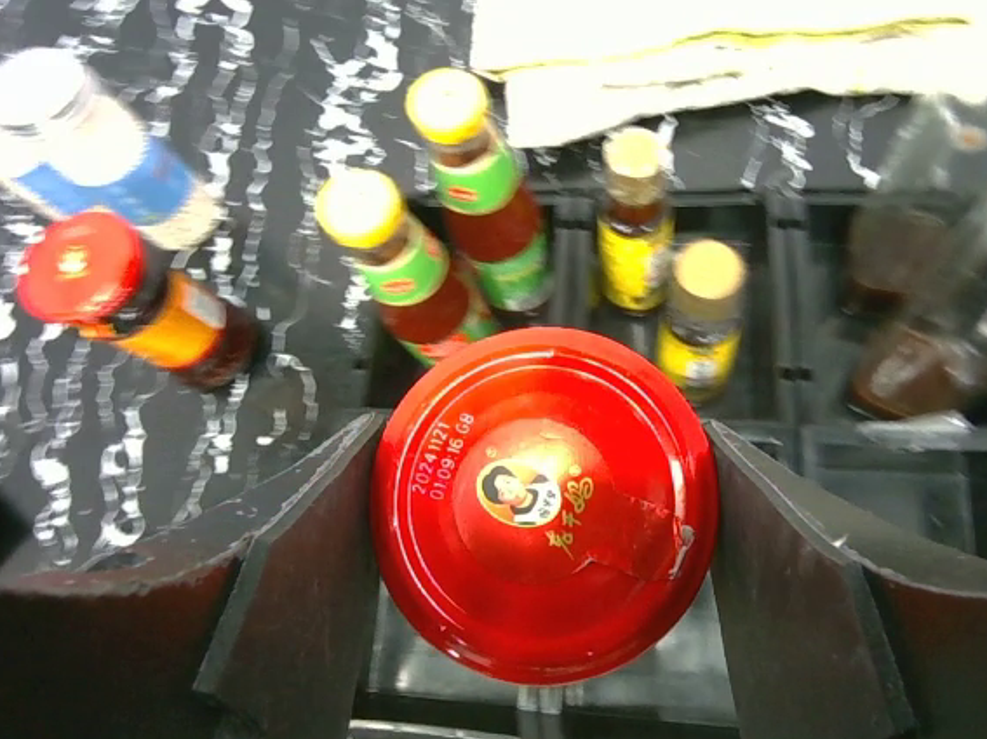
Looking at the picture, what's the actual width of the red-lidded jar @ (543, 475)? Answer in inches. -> 2.4
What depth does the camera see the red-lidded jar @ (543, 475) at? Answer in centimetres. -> 11.5
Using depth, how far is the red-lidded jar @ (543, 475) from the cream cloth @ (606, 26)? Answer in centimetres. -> 49.1
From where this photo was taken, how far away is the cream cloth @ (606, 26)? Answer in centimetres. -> 52.2
